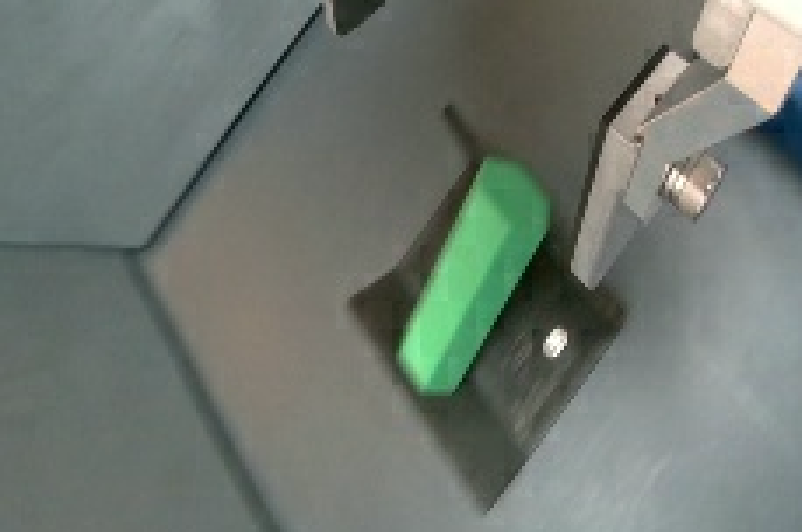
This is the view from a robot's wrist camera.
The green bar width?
~3.9 centimetres

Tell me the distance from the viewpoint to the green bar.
~25.0 centimetres

